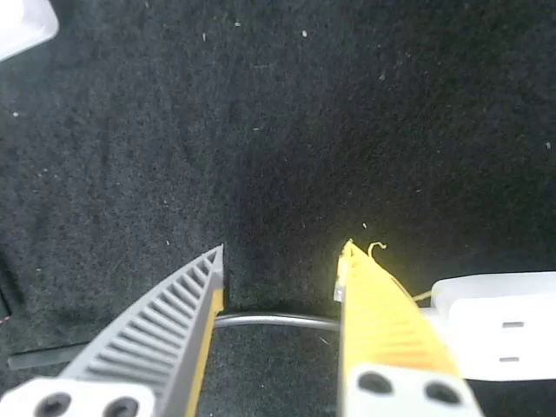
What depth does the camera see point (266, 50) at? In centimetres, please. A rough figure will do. 12 cm.
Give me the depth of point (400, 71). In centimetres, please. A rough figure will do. 12 cm.
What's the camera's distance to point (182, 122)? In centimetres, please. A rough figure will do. 13 cm.
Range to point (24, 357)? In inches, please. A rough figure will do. 6 in.
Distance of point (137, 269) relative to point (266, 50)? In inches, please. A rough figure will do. 3 in.
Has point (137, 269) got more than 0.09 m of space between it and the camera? Yep.
